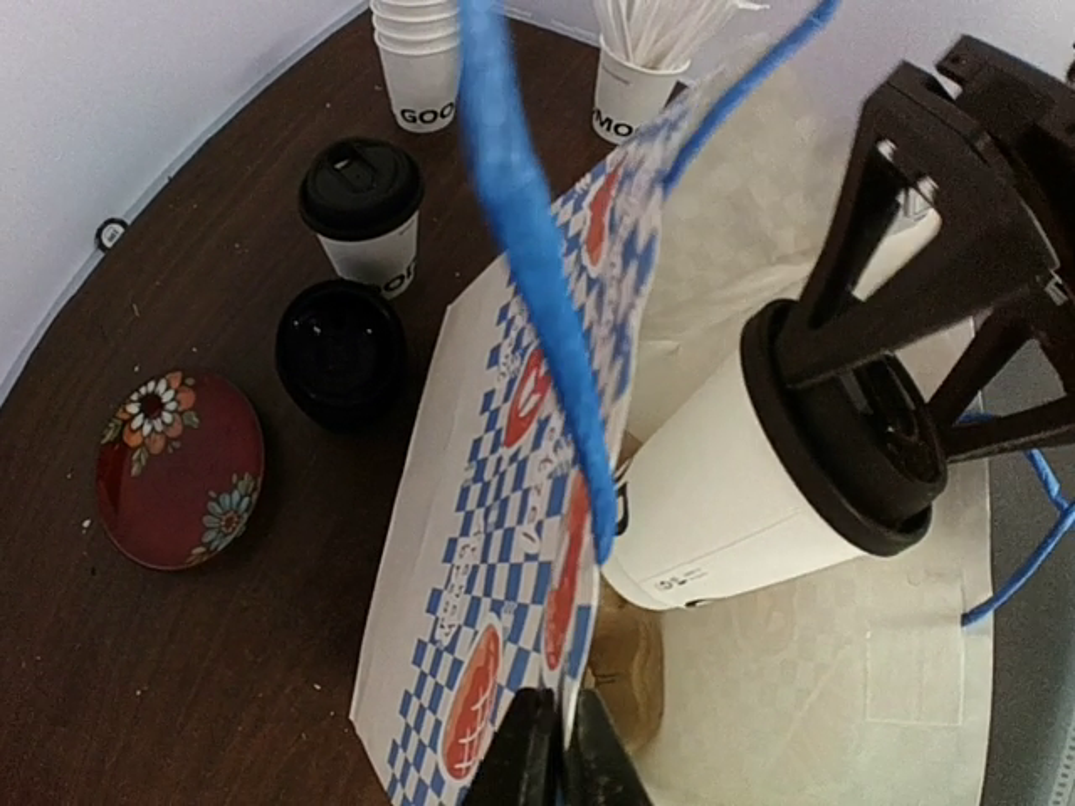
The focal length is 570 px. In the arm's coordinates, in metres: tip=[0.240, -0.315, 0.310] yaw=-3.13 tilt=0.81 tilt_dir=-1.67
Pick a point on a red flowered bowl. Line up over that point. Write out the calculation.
Red flowered bowl: at (180, 460)
Going straight down, the gripper lands at: (505, 654)
Offset right in the picture ≈ -0.260 m
Offset up in the picture ≈ 0.120 m
Picture right, in the arm's axes = (cos(yaw), sin(yaw)) = (cos(-3.13), sin(-3.13)) = (-1.000, -0.012)
Picture up, in the arm's axes = (-sin(yaw), cos(yaw)) = (0.012, -1.000)
Move = offset right · picture right + offset up · picture up = -0.260 · (-1.000, -0.012) + 0.120 · (0.012, -1.000) = (0.261, -0.117) m
Target = tip + move = (0.240, -0.315) + (0.261, -0.117) = (0.501, -0.432) m
Distance to move = √(0.261² + (-0.117)²) = 0.286 m
Already lined up (within 0.02 m)? 0.286 ≥ 0.02, so no
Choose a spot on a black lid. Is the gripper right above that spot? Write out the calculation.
Black lid: at (360, 192)
Going straight down, the gripper lands at: (505, 654)
Offset right in the picture ≈ -0.113 m
Offset up in the picture ≈ 0.278 m
Picture right, in the arm's axes = (cos(yaw), sin(yaw)) = (cos(-3.13), sin(-3.13)) = (-1.000, -0.012)
Picture up, in the arm's axes = (-sin(yaw), cos(yaw)) = (0.012, -1.000)
Move = offset right · picture right + offset up · picture up = -0.113 · (-1.000, -0.012) + 0.278 · (0.012, -1.000) = (0.116, -0.277) m
Target = tip + move = (0.240, -0.315) + (0.116, -0.277) = (0.356, -0.592) m
Distance to move = √(0.116² + (-0.277)²) = 0.300 m
Lined up (within 0.02 m)? 0.300 ≥ 0.02, so no
